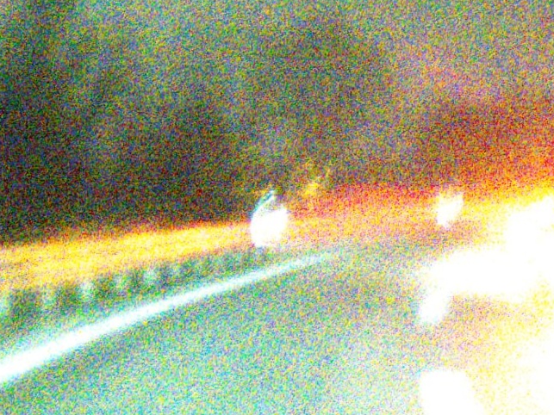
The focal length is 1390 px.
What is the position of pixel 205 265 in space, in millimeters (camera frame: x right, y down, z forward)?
(-1459, 1127, 28586)

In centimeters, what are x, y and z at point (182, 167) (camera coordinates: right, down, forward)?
(-294, -119, 4325)

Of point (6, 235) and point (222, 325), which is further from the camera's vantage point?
point (6, 235)

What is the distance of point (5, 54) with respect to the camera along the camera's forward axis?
4013 centimetres

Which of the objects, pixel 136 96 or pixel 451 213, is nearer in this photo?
pixel 136 96

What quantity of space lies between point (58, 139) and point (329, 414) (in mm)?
22493

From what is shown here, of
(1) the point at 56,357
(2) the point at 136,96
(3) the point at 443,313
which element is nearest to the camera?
(1) the point at 56,357

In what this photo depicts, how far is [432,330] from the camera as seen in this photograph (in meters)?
17.1

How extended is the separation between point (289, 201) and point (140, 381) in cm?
2465

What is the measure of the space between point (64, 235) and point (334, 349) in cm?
1693

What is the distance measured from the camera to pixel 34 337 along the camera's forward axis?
15.1 metres

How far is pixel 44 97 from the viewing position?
36414 mm

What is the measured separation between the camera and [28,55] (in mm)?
41364

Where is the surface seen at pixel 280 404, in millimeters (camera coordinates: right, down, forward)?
(30, 1440, 10701)

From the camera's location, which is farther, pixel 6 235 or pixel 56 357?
pixel 6 235

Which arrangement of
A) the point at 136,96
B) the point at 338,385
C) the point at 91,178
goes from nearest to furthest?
1. the point at 338,385
2. the point at 91,178
3. the point at 136,96

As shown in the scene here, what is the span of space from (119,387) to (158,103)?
32992 mm

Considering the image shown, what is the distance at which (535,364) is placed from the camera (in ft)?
44.2

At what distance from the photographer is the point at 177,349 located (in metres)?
14.3

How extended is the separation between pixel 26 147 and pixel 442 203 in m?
37.7

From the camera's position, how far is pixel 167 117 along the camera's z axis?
44.3 metres

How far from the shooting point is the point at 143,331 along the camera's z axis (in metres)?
16.0

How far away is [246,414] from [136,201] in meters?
31.8
